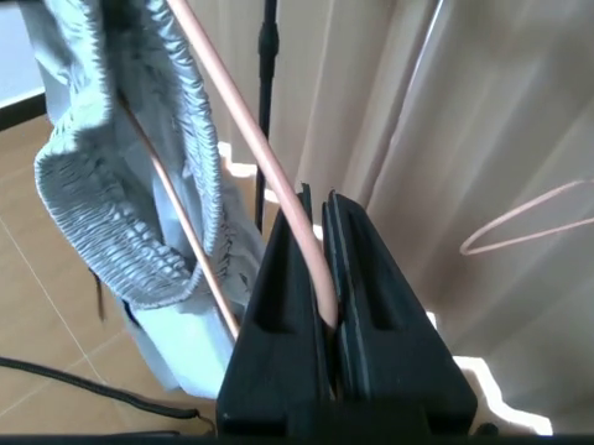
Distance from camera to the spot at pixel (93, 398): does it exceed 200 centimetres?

No.

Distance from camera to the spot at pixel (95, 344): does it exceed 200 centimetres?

No.

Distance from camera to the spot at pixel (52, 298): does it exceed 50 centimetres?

Yes.

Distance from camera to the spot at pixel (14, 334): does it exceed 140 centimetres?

No.

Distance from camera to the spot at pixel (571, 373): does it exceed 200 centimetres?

No.

